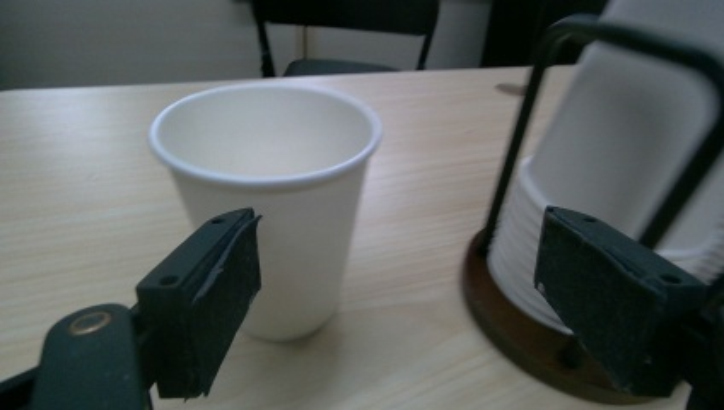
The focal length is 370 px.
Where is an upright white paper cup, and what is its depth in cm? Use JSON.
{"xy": [268, 197], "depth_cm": 10.3}
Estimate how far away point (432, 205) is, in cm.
24.8
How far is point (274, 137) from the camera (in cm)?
16.6
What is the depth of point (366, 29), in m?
0.903
